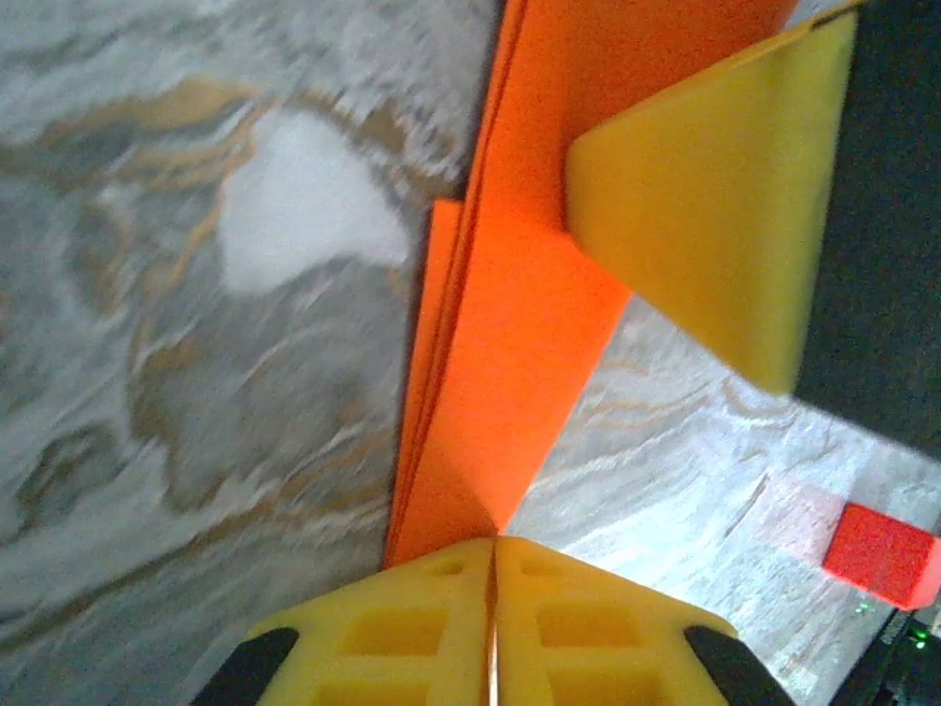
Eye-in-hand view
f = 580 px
Question: To line the hand up with the orange paper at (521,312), how far left or right, and how far up or down?
Answer: right 0.005 metres, up 0.041 metres

Question: To get my fingers lined up with the red block, which way and how far do I move sideways?
Answer: right 0.149 metres

Question: What forward distance along the approach axis separates the fingertips from the orange paper?
Answer: about 0.008 metres

